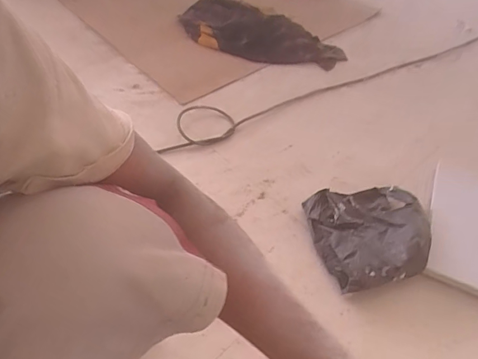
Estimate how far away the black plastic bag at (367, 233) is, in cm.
73.8
